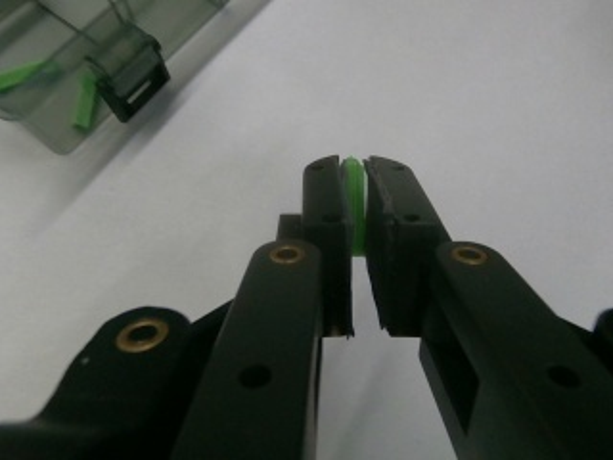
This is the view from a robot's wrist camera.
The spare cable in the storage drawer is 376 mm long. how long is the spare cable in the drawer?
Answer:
The spare cable is 376 mm long.
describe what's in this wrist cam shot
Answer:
A black two-finger gripper is holding a thin green piece over a pale surface, with a clear container with a dark latch and green pieces inside at the top left.
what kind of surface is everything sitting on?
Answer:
It's a plain white or light grey flat surface.
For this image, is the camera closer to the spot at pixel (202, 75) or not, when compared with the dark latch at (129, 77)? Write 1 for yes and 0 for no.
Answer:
0
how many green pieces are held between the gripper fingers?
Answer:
Just one
